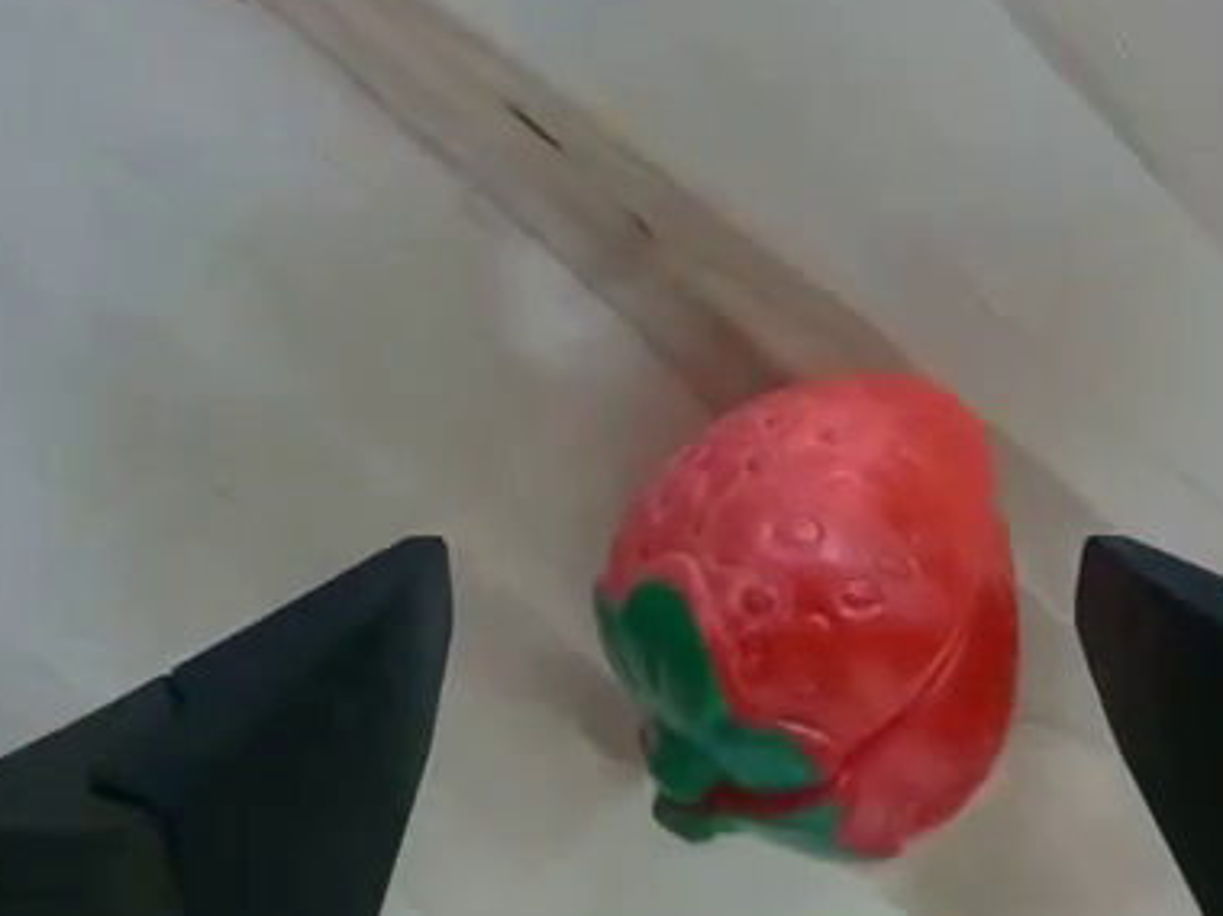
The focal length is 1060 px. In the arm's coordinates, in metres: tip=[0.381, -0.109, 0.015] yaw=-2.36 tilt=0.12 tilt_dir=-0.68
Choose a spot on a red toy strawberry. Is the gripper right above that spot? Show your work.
Red toy strawberry: pixel (805, 604)
Spot straight below the gripper: (795, 579)
Offset right in the image ≈ -0.001 m
Offset up in the image ≈ 0.005 m (measured parallel to the ground, though from here the point appears below the landing spot)
Image right, in the arm's axes = (cos(yaw), sin(yaw)) = (cos(-2.36), sin(-2.36)) = (-0.710, -0.704)
Image up, in the arm's axes = (-sin(yaw), cos(yaw)) = (0.704, -0.710)
Move = offset right × image right + offset up × image up = -0.001 × (-0.710, -0.704) + 0.005 × (0.704, -0.710) = (0.004, -0.003) m
New position = tip + move = (0.381, -0.109) + (0.004, -0.003) = (0.385, -0.112) m
Length of the move = √(0.004² + (-0.003)²) = 0.005 m
Lined up (within 0.02 m)? 0.005 < 0.02, so yes
